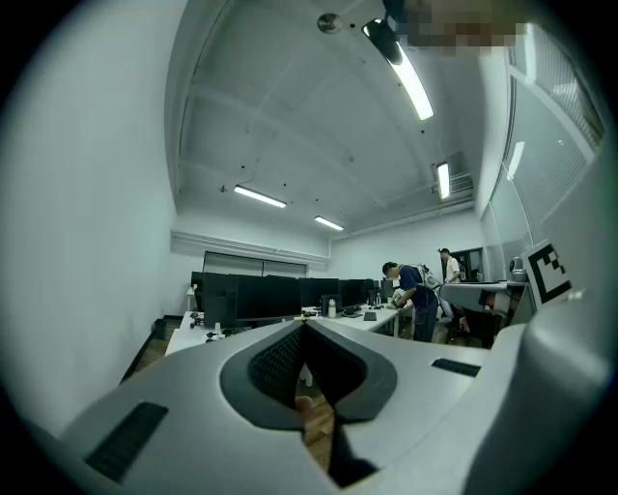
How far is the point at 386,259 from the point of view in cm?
409.0

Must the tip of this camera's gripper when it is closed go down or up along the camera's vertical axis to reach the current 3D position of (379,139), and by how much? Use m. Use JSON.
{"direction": "up", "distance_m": 2.017}

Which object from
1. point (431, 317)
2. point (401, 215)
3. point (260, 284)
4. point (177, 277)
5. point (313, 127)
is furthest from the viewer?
point (401, 215)

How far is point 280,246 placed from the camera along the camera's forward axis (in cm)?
440.4

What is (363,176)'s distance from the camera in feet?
10.013

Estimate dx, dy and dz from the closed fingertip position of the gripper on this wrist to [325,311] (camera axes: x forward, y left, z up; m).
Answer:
(1.495, -0.214, -0.691)

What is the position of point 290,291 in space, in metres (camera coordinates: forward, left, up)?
(1.162, 0.136, -0.358)

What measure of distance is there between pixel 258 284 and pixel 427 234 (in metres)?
4.416

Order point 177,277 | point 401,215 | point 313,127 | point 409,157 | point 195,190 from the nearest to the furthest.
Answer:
1. point 313,127
2. point 409,157
3. point 177,277
4. point 195,190
5. point 401,215

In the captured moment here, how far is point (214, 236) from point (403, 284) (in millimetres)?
3791

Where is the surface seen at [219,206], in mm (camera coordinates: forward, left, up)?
(3459, 2309, 1100)

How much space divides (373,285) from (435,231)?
8.445ft

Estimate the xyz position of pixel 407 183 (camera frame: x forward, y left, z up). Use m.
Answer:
(3.111, -2.554, 1.650)

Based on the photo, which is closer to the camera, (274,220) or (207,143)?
(207,143)

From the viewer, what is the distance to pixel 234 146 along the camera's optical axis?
221.7 cm

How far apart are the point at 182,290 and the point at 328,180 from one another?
14.246ft

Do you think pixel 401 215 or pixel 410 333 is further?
pixel 401 215

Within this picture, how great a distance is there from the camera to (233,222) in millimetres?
3619

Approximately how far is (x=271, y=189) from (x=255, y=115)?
195.1 cm

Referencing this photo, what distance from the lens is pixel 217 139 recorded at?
2.018 m

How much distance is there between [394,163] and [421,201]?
1.714m

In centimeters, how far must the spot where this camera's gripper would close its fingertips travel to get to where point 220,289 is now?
128.7

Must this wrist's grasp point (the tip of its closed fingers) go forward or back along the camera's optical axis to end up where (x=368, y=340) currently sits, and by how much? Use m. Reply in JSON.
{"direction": "back", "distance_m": 0.038}

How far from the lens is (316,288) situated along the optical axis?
1827 millimetres

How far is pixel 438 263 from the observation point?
118.46 inches

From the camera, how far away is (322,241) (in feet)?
18.301

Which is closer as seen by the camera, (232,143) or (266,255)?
(232,143)
